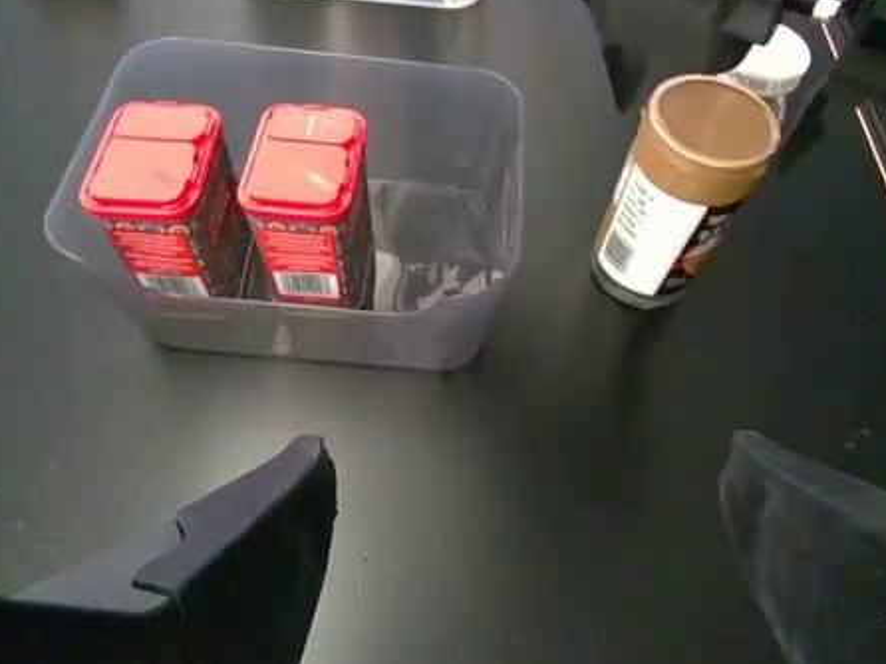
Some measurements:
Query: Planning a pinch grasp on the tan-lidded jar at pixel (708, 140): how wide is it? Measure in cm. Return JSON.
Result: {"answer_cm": 5.3}
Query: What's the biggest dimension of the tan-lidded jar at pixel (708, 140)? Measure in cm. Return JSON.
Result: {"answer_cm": 12.2}
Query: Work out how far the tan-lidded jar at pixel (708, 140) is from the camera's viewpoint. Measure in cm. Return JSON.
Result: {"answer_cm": 28.4}
